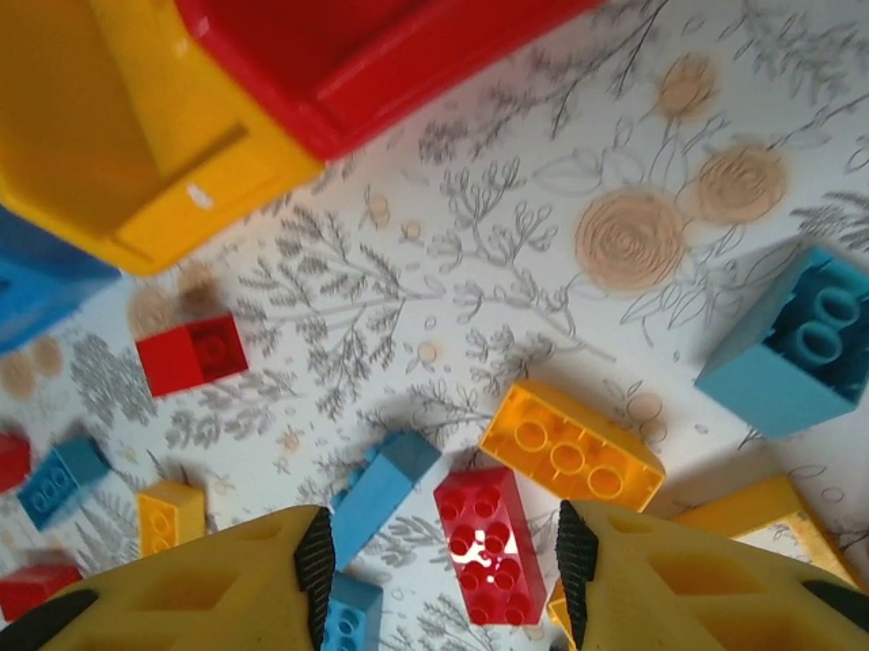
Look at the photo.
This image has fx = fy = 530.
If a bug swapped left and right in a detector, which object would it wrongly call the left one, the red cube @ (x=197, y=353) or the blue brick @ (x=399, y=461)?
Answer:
the blue brick
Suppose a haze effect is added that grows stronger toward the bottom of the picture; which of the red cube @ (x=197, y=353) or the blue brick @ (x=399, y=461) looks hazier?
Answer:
the blue brick
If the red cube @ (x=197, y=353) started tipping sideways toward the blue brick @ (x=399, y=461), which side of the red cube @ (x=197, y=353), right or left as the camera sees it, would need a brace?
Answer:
right
